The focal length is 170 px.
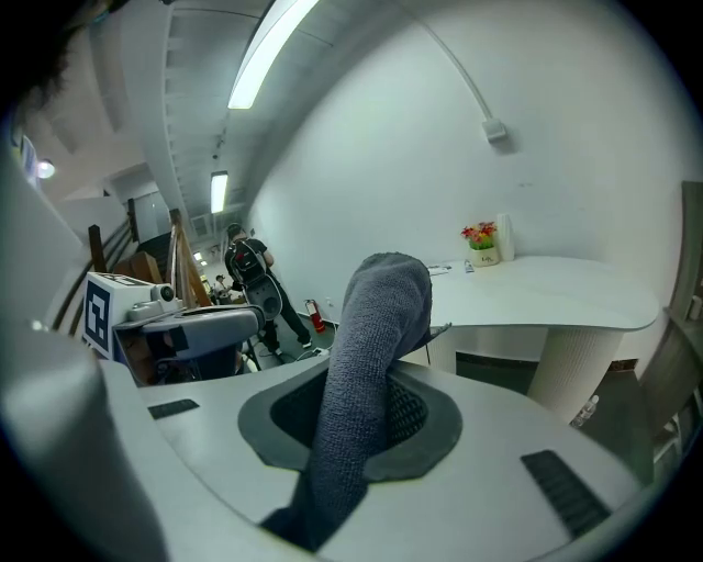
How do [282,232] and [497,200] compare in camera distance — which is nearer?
[497,200]

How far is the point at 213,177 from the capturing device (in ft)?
4.567

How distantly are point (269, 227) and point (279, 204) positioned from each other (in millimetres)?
638

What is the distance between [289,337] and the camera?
2300 mm

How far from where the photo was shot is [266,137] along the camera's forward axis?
1.549 m

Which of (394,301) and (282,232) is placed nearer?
(394,301)

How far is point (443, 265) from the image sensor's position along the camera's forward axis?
0.838 m

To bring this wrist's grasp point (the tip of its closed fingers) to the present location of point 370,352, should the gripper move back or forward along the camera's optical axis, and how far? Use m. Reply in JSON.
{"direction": "back", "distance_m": 0.030}

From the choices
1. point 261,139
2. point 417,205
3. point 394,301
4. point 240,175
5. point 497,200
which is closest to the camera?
point 394,301

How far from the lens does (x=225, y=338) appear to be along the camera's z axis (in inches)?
4.25

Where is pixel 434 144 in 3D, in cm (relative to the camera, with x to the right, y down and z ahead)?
(40.3, -67.4, 64.7)

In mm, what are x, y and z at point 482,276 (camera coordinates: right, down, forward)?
(529, -13, 582)

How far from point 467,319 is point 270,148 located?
8.006 feet

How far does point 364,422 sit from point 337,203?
1378mm

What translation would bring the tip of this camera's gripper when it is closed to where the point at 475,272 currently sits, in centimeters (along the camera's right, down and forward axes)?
(53.6, -8.1, 52.5)

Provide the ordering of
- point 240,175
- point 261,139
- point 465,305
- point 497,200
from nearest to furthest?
1. point 465,305
2. point 497,200
3. point 261,139
4. point 240,175

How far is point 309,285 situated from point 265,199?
1451mm

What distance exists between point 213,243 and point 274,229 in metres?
2.620

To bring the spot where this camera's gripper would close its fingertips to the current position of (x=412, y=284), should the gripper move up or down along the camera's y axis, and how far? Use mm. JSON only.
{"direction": "up", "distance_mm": 49}

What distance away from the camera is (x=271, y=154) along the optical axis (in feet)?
5.263

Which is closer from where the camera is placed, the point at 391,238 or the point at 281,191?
the point at 391,238

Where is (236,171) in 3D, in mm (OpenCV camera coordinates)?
(-1784, -1644, 1972)

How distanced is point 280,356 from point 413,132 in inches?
97.86

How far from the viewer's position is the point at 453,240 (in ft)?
2.639

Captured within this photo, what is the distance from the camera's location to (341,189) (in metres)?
1.174

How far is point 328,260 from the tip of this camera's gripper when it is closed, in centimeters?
159.1

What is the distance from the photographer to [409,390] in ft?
0.212
